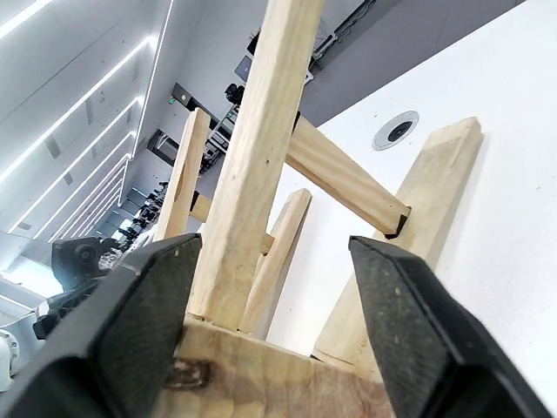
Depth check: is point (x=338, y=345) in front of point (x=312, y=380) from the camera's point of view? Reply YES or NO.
NO
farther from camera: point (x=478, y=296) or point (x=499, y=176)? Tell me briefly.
Point (x=499, y=176) is more distant.
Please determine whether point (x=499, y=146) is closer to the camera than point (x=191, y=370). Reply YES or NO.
NO
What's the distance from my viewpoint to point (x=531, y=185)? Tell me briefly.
0.16 meters.
